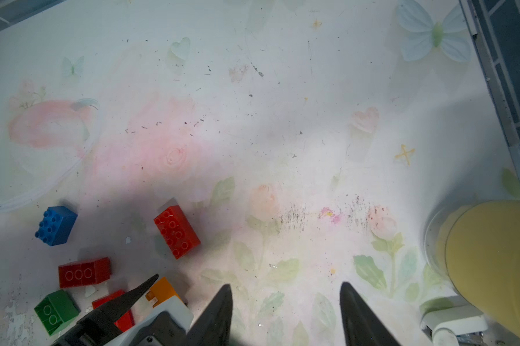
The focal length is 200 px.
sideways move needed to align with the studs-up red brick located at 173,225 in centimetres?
15.4 to the left
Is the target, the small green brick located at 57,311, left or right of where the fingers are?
left
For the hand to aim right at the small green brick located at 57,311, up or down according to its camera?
down
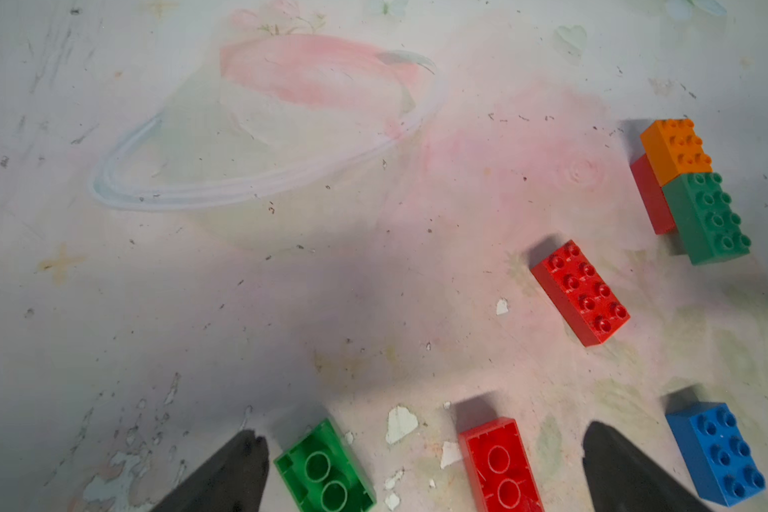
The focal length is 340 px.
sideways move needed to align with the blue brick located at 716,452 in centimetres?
18.0 to the right
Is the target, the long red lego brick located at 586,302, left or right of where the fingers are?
right
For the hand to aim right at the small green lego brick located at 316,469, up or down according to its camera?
down
